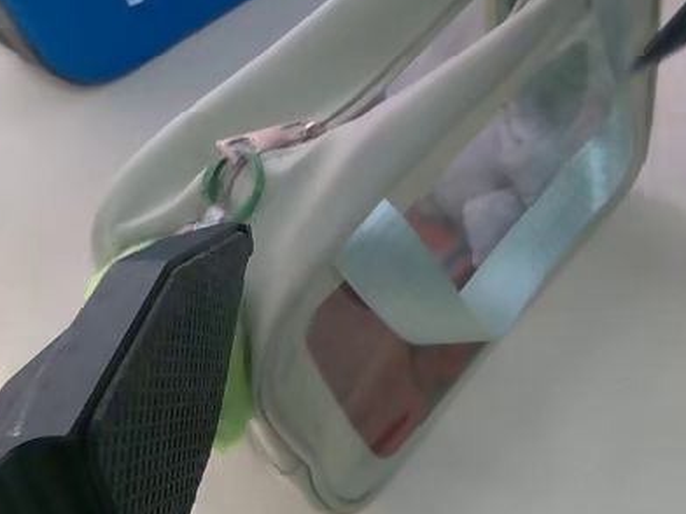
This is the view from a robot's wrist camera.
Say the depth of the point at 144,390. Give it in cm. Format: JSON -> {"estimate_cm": 6.9}
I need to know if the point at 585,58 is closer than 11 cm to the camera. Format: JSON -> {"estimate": false}
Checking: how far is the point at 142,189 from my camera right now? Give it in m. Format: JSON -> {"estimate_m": 0.216}
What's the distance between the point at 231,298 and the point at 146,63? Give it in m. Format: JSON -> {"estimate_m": 0.422}
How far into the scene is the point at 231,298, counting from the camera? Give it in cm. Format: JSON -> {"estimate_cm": 9.4}
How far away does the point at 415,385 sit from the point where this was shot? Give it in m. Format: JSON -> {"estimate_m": 0.283}
